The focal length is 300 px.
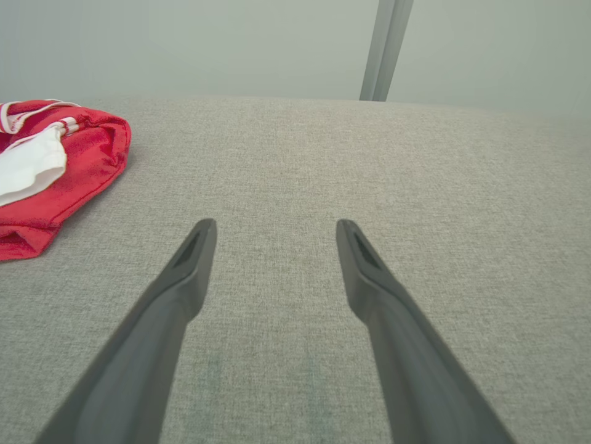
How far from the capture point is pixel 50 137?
19.5cm

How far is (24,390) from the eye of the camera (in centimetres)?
12.9

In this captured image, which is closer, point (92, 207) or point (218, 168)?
point (92, 207)

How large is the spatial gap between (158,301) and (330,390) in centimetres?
11.1

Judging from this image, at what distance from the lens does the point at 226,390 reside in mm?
141

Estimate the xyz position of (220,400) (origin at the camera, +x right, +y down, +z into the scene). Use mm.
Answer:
(-35, 84, 139)

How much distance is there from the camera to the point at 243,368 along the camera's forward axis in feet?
0.49

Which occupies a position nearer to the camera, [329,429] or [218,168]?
[329,429]

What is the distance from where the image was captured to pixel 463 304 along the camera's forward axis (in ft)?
0.60

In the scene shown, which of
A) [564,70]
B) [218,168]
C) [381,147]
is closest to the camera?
[218,168]

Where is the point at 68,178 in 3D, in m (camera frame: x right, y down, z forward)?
(-0.162, -0.031, 0.195)

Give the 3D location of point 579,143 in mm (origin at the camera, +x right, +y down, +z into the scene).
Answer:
(322, -89, 352)

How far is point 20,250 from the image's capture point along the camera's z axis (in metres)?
0.17

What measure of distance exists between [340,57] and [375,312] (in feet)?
2.28

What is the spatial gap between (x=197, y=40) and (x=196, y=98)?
0.33m

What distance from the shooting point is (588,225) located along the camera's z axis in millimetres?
237

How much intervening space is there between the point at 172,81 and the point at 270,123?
0.48 meters

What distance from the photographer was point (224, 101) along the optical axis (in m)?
0.38

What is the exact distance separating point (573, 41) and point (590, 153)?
533 mm

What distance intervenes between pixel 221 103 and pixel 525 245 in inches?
13.34

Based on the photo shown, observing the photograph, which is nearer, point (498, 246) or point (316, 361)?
point (316, 361)

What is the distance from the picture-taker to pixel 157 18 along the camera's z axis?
57.4 cm

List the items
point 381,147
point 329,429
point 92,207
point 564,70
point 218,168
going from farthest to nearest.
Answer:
point 564,70 → point 381,147 → point 218,168 → point 92,207 → point 329,429
